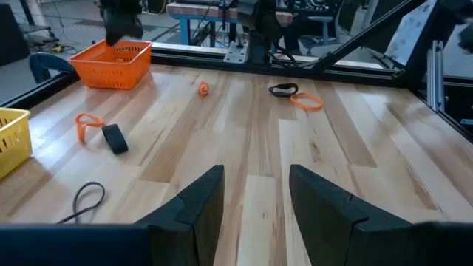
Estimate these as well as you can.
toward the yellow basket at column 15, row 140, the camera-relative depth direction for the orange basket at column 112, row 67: closer
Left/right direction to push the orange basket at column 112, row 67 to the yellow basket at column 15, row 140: left.
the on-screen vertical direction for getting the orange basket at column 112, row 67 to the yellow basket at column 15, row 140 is down
